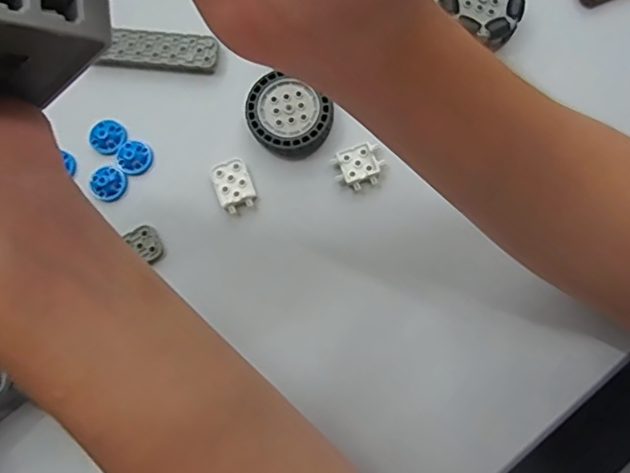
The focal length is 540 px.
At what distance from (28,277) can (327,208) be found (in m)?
0.227

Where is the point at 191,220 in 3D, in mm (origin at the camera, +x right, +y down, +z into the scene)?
(-84, -13, 399)

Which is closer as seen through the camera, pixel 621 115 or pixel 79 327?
pixel 79 327

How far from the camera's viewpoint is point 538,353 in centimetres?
36.3

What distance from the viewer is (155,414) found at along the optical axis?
0.222 metres

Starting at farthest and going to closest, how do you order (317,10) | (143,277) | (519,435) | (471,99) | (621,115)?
(621,115) → (519,435) → (143,277) → (471,99) → (317,10)

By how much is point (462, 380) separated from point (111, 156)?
0.291m

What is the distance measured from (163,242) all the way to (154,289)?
0.165m

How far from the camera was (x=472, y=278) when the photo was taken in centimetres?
37.4

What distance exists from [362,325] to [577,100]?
0.245 metres

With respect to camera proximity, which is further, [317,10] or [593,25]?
[593,25]

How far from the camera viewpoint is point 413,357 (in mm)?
376

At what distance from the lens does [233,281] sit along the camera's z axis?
388 millimetres

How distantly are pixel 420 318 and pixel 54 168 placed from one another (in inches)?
10.01

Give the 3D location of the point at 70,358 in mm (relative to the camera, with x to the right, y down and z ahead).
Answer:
(-82, 40, 204)

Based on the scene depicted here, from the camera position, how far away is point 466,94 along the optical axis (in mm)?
178

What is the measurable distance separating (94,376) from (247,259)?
0.188 m

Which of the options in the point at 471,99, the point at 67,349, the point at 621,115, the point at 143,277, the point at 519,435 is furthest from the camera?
the point at 621,115

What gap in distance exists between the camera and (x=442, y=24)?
16.8 cm

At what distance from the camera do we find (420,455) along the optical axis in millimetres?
365

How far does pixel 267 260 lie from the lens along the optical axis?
0.391m

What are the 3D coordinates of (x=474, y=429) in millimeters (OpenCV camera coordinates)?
(108, 126, 363)

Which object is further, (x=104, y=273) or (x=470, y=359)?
(x=470, y=359)
